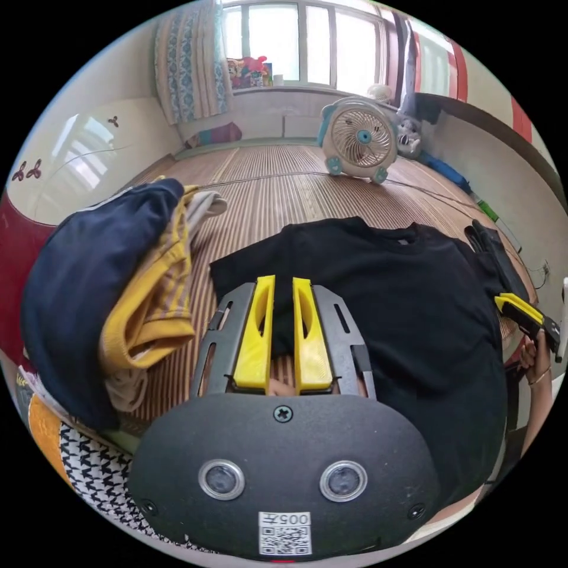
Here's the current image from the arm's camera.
Q1. Estimate how far from the lens the point at (186, 316) is.
A1. 8 inches

Q2. Does the point at (222, 168) lie farther from the camera than the point at (413, 193)?
A2. yep

Q3. Is the point at (220, 151) further back in the scene than the point at (431, 257)?
A3. yep

Q4. Which is nearest the camera out of the point at (354, 277) and the point at (367, 313)?
A4. the point at (367, 313)

